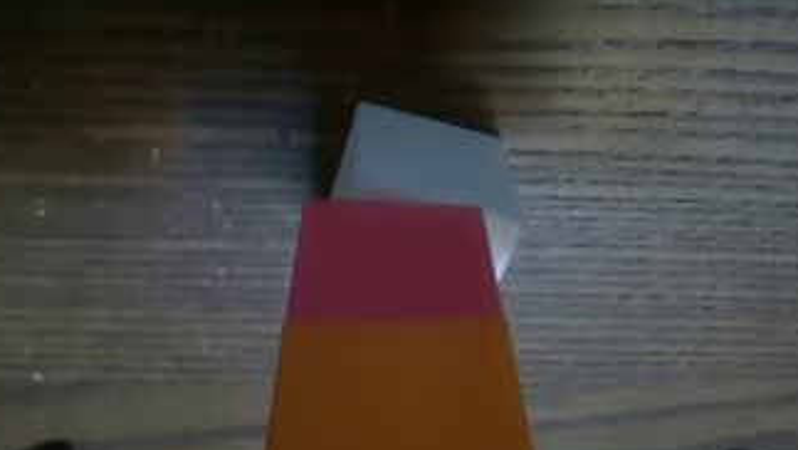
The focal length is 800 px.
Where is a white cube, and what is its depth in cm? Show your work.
Position in the image: (413, 159)
Opposite edges: (349, 135), (521, 218)
Size in pixels = √((521 − 349)² + (218 − 135)²) = 191 px
Real size ≈ 2.9 cm
Distance from the camera = focal length × real size ÷ size in pixels = 800 × 2.9 ÷ 191 = 12.1 cm
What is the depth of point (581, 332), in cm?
16.1
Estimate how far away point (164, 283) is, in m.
0.153
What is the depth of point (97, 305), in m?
0.156
